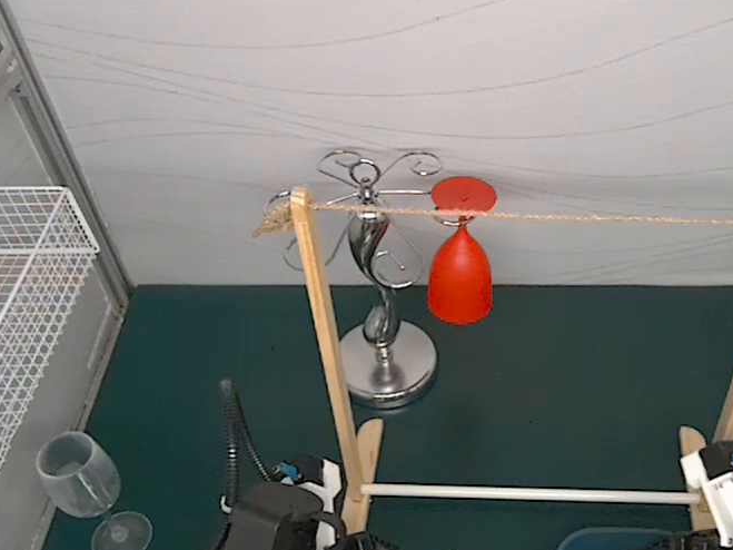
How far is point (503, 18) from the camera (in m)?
0.923
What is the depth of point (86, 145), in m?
1.077
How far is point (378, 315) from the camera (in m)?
1.066
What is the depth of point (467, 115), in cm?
102.9
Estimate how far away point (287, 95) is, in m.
1.016
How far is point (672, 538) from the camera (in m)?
0.718
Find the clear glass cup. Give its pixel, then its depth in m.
(81, 480), 0.882 m
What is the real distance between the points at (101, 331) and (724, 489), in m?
0.939
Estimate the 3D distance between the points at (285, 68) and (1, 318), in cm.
47.9
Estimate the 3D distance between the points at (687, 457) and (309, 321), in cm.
37.4
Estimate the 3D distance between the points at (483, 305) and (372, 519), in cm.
29.9
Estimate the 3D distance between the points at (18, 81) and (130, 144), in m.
0.143
